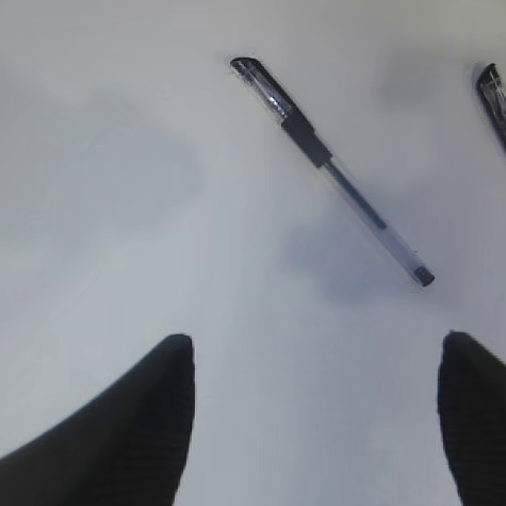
Determine the lateral and vertical displacement of the end effector required to align it with the pen at (x=249, y=68) in the gripper's own frame.
=> left by 0.033 m, up by 0.055 m
How far ahead along the tool axis is the pen at (x=249, y=68) from the TCP?
=> roughly 0.172 m
